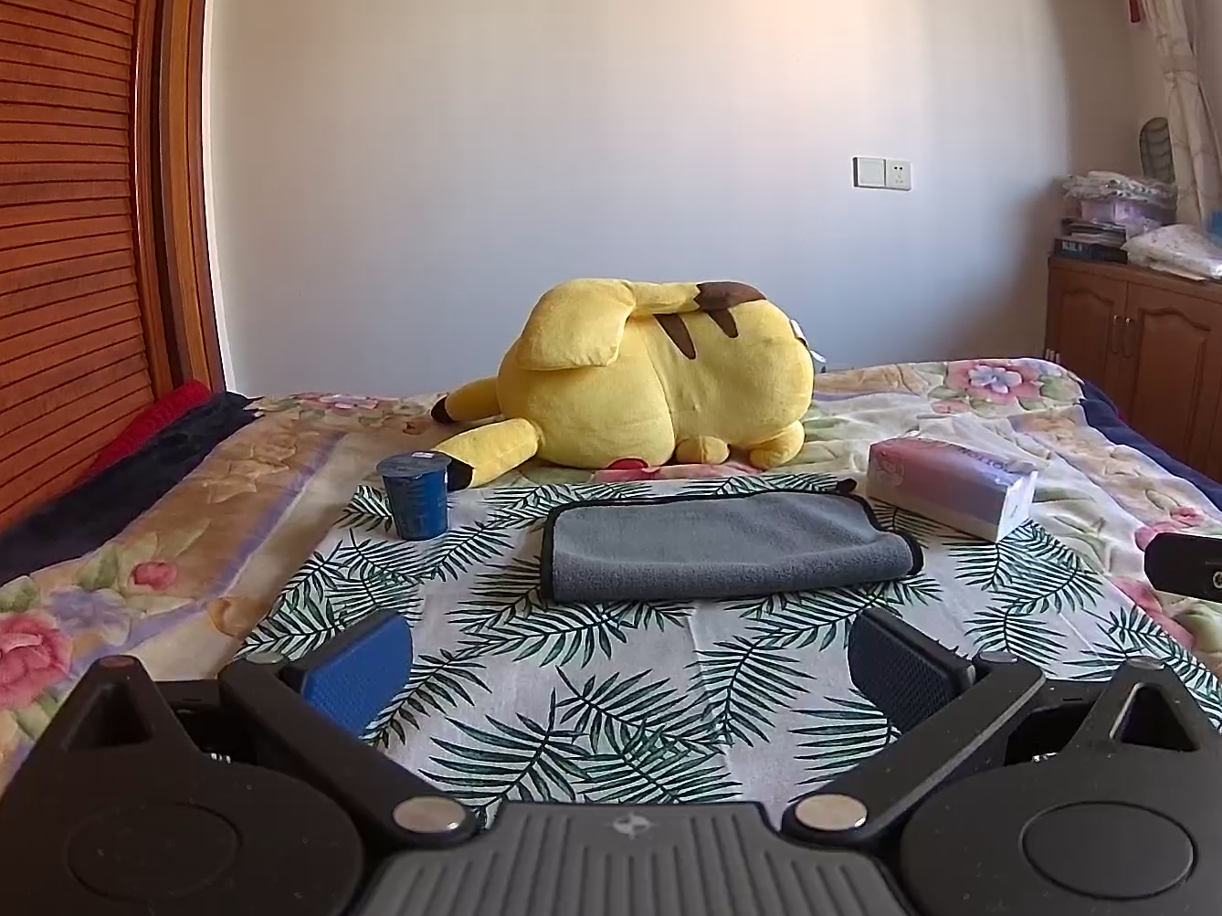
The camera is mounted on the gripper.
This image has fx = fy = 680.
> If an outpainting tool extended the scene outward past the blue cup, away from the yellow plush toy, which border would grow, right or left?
left
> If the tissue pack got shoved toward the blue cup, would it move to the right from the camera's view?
no
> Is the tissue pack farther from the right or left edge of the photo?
left
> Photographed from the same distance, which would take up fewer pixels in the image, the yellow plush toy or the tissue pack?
the tissue pack
